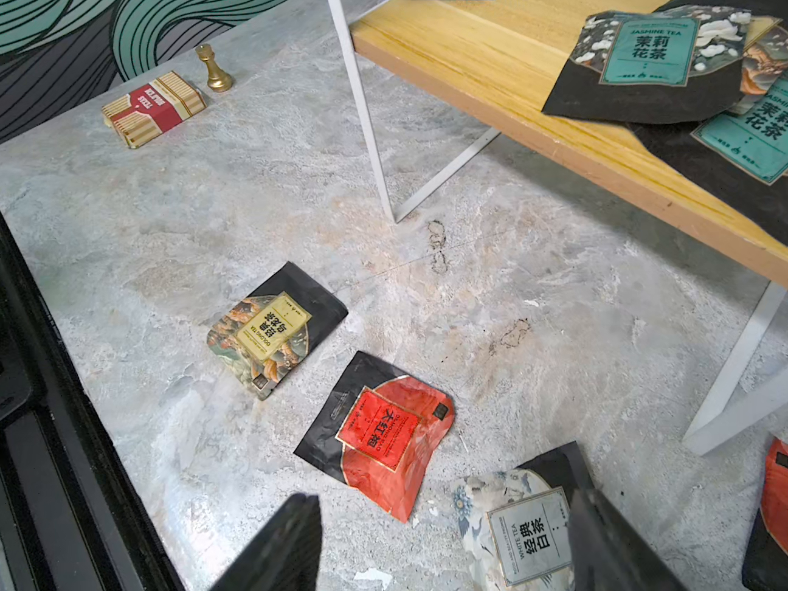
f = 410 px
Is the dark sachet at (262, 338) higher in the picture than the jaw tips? Yes.
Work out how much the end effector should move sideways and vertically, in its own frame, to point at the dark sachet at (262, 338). It's 14 cm to the left and 9 cm down.
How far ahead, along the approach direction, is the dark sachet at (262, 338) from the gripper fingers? Roughly 20 cm ahead of the tips.
